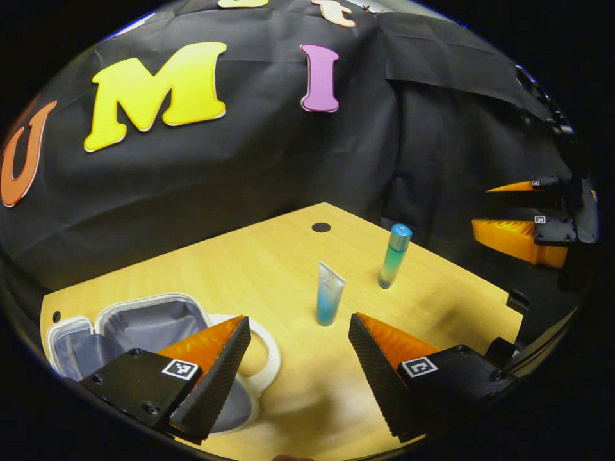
Operator: how far away is the blue-capped bottle at 393,256 from the camera in this shot
(Unit: centimetres)
Robot: 30.0 cm
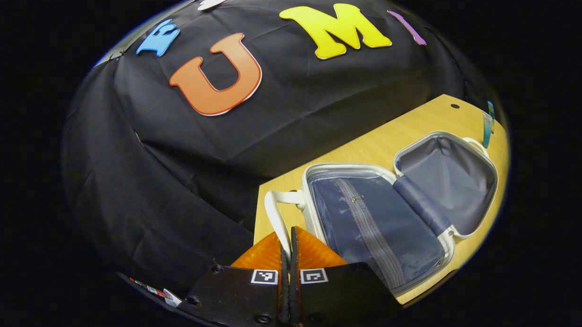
Operator: how far away is the table at 366,144 from the camera in this shot
(Unit: centimetres)
Robot: 44.7 cm
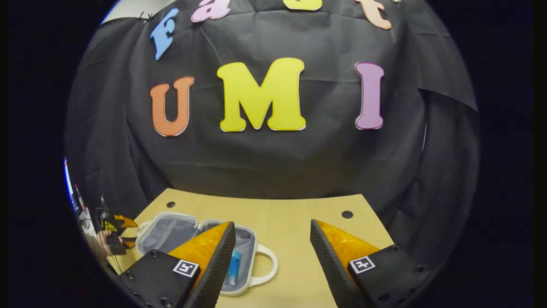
Operator: how far away is the spot at pixel 176,64 from the camera in this shot
(Unit: centimetres)
Robot: 69.4 cm
